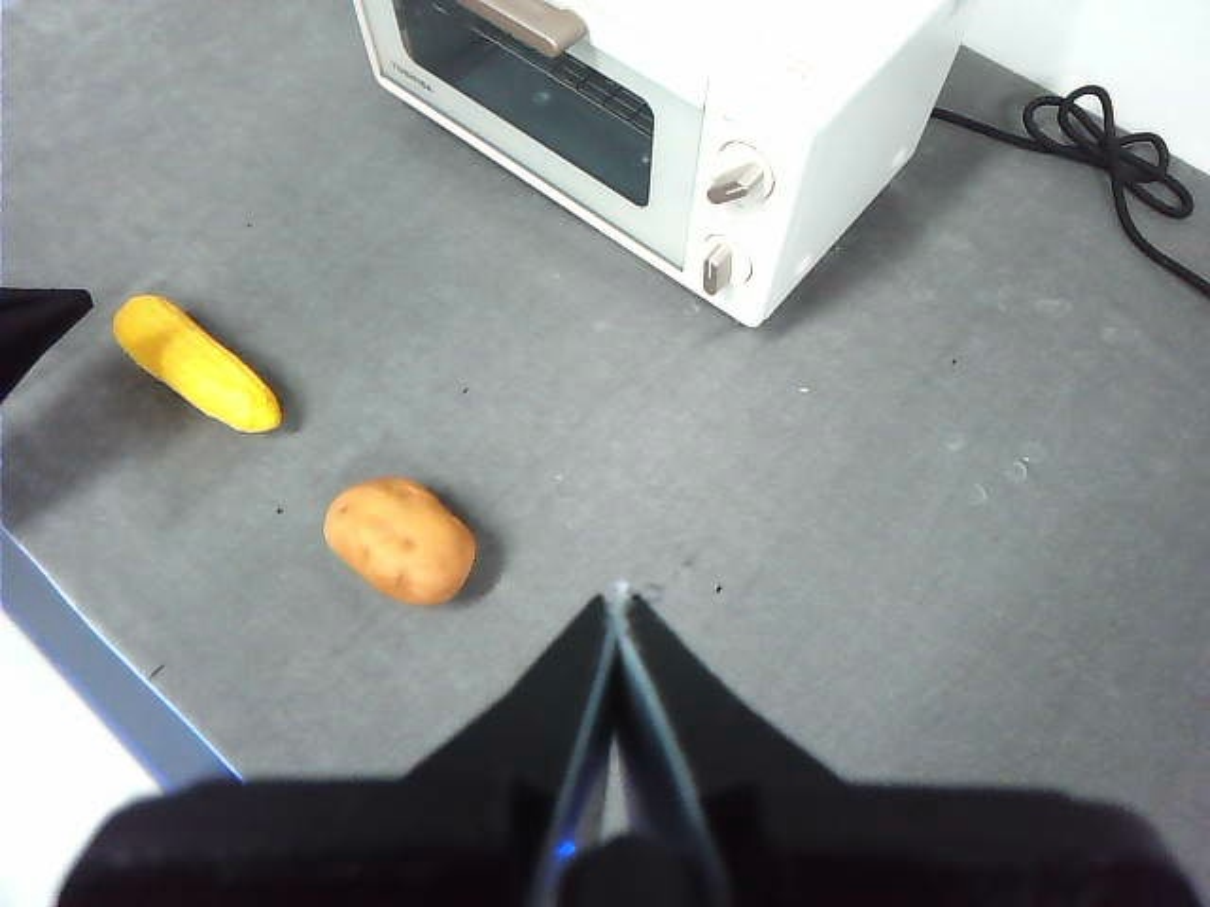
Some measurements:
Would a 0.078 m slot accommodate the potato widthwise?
yep

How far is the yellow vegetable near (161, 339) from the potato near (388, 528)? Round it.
0.21 m

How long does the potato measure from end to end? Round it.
0.09 m

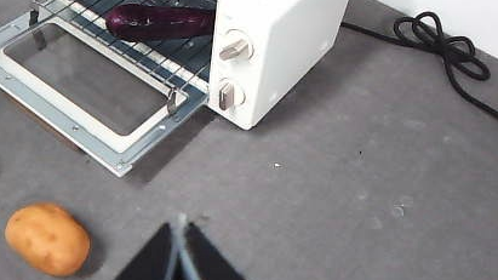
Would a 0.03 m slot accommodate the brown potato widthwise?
nope

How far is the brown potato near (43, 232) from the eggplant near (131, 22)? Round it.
0.26 m

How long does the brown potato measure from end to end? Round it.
0.09 m

